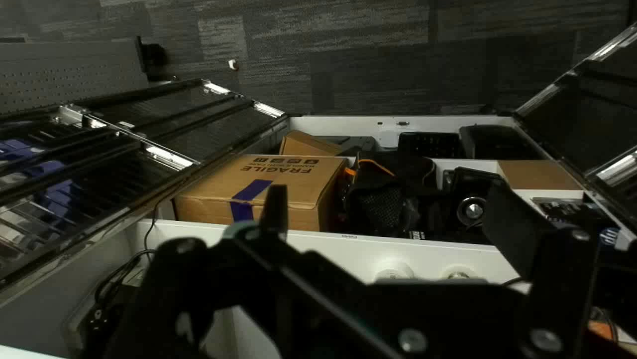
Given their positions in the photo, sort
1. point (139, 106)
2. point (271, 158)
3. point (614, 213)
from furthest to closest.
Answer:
1. point (139, 106)
2. point (271, 158)
3. point (614, 213)

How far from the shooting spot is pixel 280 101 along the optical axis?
1.593 metres

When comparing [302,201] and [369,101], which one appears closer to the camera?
[302,201]

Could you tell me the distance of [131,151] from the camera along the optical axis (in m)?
0.857

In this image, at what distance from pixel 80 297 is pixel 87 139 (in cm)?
37.6

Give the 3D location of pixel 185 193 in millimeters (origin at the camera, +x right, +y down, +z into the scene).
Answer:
(-296, 27, 806)

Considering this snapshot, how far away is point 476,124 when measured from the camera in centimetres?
124.1

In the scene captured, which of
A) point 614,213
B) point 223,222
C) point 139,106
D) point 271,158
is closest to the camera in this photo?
point 614,213

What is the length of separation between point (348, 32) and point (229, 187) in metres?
0.900

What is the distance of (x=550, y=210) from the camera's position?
0.650m

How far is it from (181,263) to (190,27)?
174.0 centimetres

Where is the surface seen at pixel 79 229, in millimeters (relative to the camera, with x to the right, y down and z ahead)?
(-386, 77, 586)

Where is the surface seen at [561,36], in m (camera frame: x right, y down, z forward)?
(0.816, -0.489, 1.238)

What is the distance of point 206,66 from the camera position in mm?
1642

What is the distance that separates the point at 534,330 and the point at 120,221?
71.2 centimetres

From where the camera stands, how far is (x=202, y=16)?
156.9cm

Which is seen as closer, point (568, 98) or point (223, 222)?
point (223, 222)

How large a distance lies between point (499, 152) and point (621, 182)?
0.365m

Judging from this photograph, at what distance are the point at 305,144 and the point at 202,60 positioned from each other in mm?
840

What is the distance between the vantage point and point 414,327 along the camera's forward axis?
0.071m

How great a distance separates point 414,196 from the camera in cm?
76.1

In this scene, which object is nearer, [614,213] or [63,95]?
[614,213]

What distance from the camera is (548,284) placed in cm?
8.6
